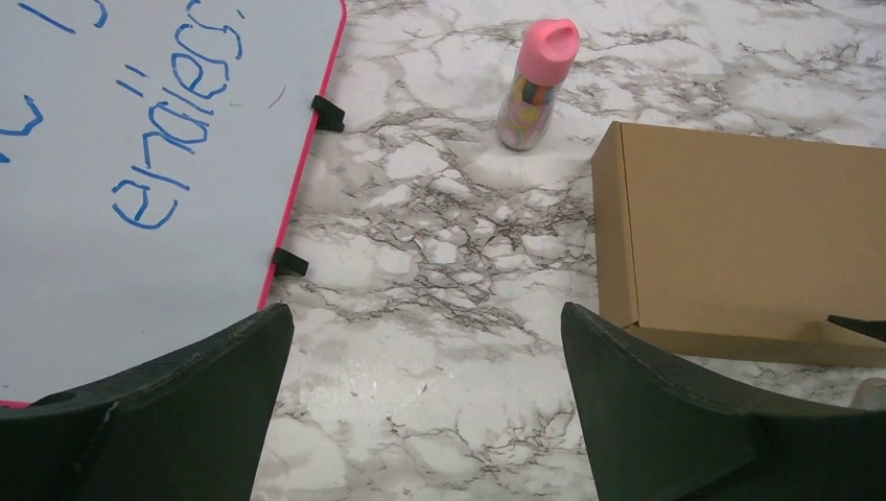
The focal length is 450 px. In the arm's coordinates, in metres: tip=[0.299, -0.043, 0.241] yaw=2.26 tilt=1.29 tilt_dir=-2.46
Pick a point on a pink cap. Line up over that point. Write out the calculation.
Pink cap: pixel (549, 51)
Going straight down, the gripper lands at: (420, 396)
Gap right in the picture ≈ 0.089 m
Gap up in the picture ≈ 0.229 m
Picture right, in the arm's axes = (cos(yaw), sin(yaw)) = (cos(2.26), sin(2.26)) = (-0.636, 0.772)
Picture up, in the arm's axes = (-sin(yaw), cos(yaw)) = (-0.772, -0.636)
Move = gap right × picture right + gap up × picture up = 0.089 × (-0.636, 0.772) + 0.229 × (-0.772, -0.636) = (-0.233, -0.077) m
Goal = tip + move = (0.299, -0.043) + (-0.233, -0.077) = (0.066, -0.120) m
Length of the move = √((-0.233)² + (-0.077)²) = 0.245 m
Lined up before moving (within 0.02 m)? 0.245 ≥ 0.02, so no
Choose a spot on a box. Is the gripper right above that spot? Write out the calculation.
Box: pixel (740, 218)
Going straight down, the gripper lands at: (420, 396)
Gap right in the picture ≈ 0.253 m
Gap up in the picture ≈ 0.130 m
Picture right, in the arm's axes = (cos(yaw), sin(yaw)) = (cos(2.26), sin(2.26)) = (-0.636, 0.772)
Picture up, in the arm's axes = (-sin(yaw), cos(yaw)) = (-0.772, -0.636)
Move = gap right × picture right + gap up × picture up = 0.253 × (-0.636, 0.772) + 0.130 × (-0.772, -0.636) = (-0.261, 0.113) m
Goal = tip + move = (0.299, -0.043) + (-0.261, 0.113) = (0.038, 0.070) m
Length of the move = √((-0.261)² + 0.113²) = 0.284 m
Lined up (within 0.02 m)? 0.284 ≥ 0.02, so no
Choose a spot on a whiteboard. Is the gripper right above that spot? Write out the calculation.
Whiteboard: pixel (158, 89)
Going straight down, the gripper lands at: (420, 396)
Gap right in the picture ≈ -0.186 m
Gap up in the picture ≈ 0.187 m
Picture right, in the arm's axes = (cos(yaw), sin(yaw)) = (cos(2.26), sin(2.26)) = (-0.636, 0.772)
Picture up, in the arm's axes = (-sin(yaw), cos(yaw)) = (-0.772, -0.636)
Move = gap right × picture right + gap up × picture up = -0.186 × (-0.636, 0.772) + 0.187 × (-0.772, -0.636) = (-0.026, -0.263) m
Goal = tip + move = (0.299, -0.043) + (-0.026, -0.263) = (0.273, -0.306) m
Length of the move = √((-0.026)² + (-0.263)²) = 0.264 m
Lined up (within 0.02 m)? 0.264 ≥ 0.02, so no
